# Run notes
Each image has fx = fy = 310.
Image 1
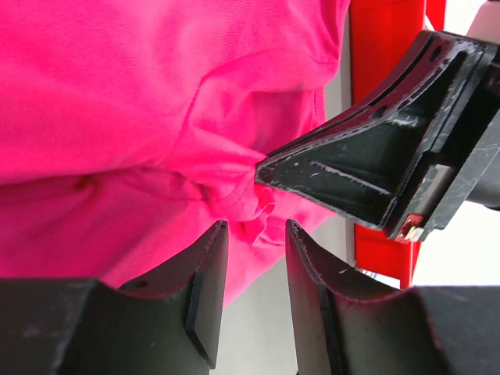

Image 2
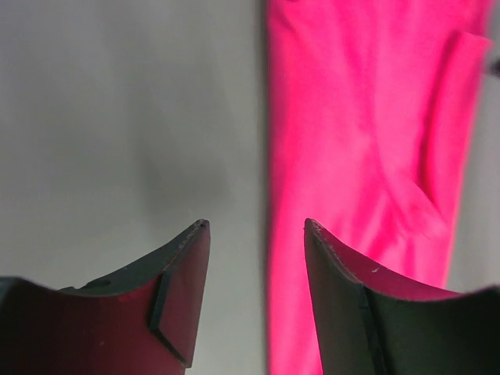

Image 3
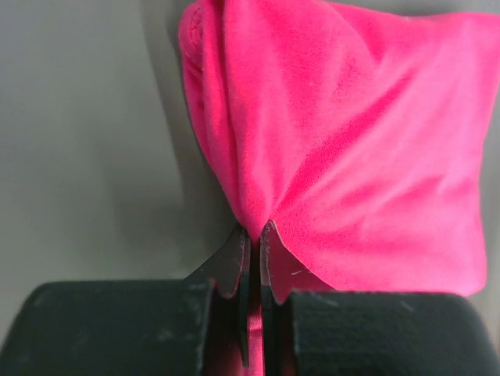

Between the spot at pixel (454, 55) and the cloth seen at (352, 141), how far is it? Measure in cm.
9.7
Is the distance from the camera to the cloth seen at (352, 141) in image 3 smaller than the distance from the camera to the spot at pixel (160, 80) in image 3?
No
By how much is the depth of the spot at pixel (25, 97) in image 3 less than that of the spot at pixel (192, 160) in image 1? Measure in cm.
4.3
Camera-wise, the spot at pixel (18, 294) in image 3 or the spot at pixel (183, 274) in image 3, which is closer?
spot at pixel (18, 294) in image 3
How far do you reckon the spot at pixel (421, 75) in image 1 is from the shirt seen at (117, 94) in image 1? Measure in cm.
13.1
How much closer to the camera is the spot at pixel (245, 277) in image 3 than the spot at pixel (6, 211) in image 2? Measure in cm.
4.8
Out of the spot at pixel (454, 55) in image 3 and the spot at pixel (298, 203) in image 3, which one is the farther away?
spot at pixel (454, 55) in image 3
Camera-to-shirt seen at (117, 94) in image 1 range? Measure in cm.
10.5
